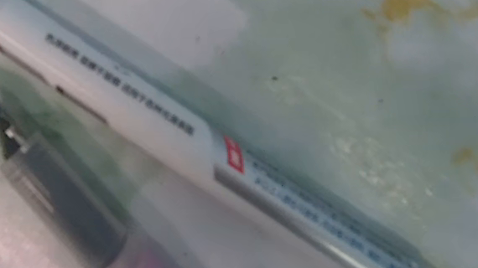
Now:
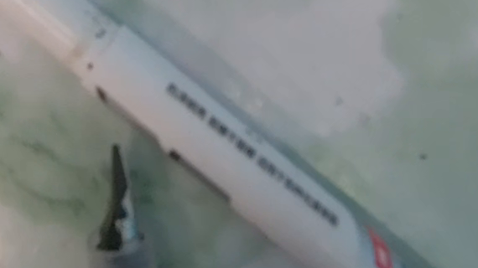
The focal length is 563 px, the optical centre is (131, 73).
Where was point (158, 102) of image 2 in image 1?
[40, 49]
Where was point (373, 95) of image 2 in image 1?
[224, 30]
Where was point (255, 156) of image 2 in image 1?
[120, 84]
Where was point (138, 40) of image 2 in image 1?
[28, 6]
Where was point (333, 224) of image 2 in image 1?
[189, 133]
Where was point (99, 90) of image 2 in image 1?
out of view
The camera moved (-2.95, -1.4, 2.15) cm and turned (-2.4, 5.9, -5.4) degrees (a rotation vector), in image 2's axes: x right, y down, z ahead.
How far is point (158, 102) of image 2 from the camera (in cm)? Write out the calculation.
In image 1: (40, 49)
Lens distortion: small
With the camera's turn undone = (40, 49) rotated by (2.4, -5.9, 5.4) degrees = (-17, 13)
Parallax in x = -17 − 158 = -175 px
Pixels from centre = -17 − 131 = -148 px
Depth = (focal length × move right − pixels from centre × move ahead) ÷ parallax = (563 × (-2.95) − (-148) × 2.15) ÷ (-175) = (-1660.85 − (-318.2)) ÷ (-175) = -1342.65 ÷ (-175) = 7.7 cm
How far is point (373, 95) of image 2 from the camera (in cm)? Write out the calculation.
In image 1: (224, 30)
Lens distortion: small
With the camera's turn undone = (224, 30) rotated by (2.4, -5.9, 5.4) degrees = (170, 13)
Parallax in x = 170 − 373 = -203 px
Pixels from centre = 170 − 131 = 39 px
Depth = (focal length × move right − pixels from centre × move ahead) ÷ parallax = (563 × (-2.95) − 39 × 2.15) ÷ (-203) = (-1660.85 − 83.85) ÷ (-203) = -1744.7 ÷ (-203) = 8.6 cm
